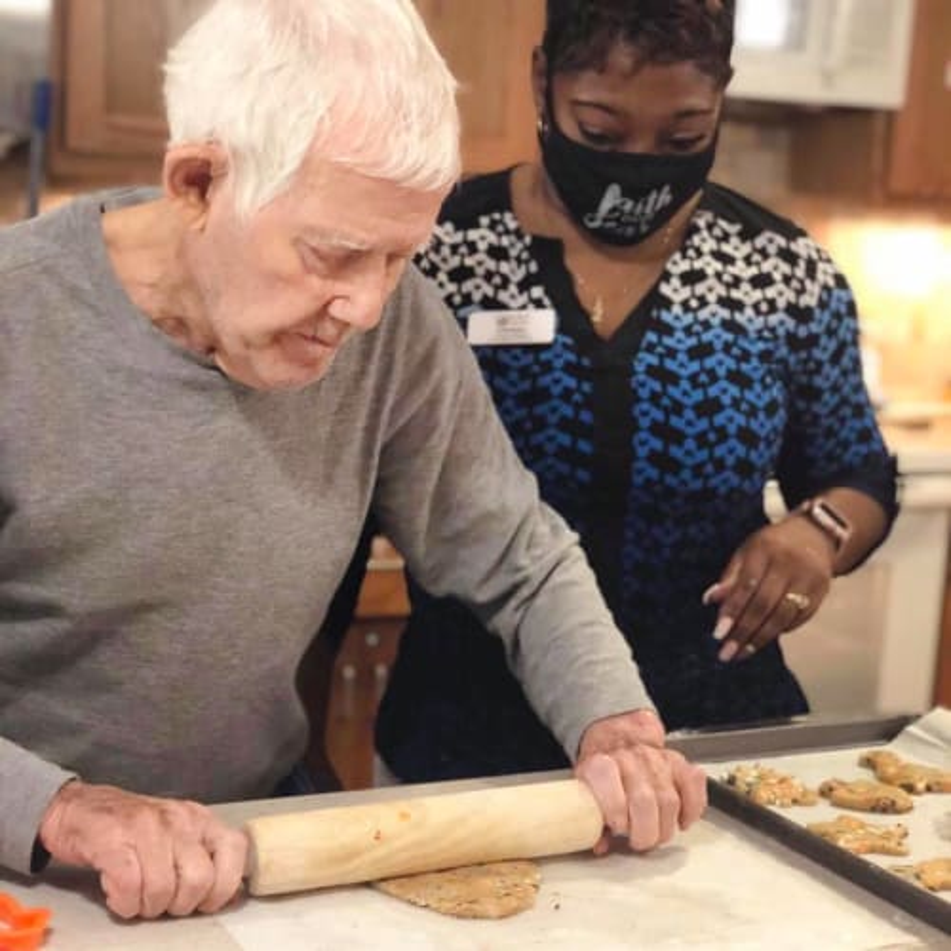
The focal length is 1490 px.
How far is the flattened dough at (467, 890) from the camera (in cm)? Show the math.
Endpoints: (377, 890), (539, 874)
Real size ≈ 11.3 cm
Size in pixels = √((539 - 377)² + (890 - 874)²) = 163 px
Depth = focal length · real size / size in pixels = 1490 · 11.3 / 163 = 103.3 cm
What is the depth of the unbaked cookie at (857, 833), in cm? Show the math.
Endpoints: (807, 827), (907, 845)
Real size ≈ 7.8 cm
Size in pixels = √((907 - 807)² + (845 - 827)²) = 102 px
Depth = focal length · real size / size in pixels = 1490 · 7.8 / 102 = 113.9 cm
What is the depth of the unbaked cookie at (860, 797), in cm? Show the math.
Endpoints: (818, 791), (913, 801)
Real size ≈ 7.9 cm
Size in pixels = √((913 - 818)² + (801 - 791)²) = 96 px
Depth = focal length · real size / size in pixels = 1490 · 7.9 / 96 = 122.6 cm
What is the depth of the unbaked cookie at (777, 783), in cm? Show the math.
Endpoints: (729, 771), (816, 803)
Real size ≈ 7.7 cm
Size in pixels = √((816 - 729)² + (803 - 771)²) = 93 px
Depth = focal length · real size / size in pixels = 1490 · 7.7 / 93 = 123.4 cm
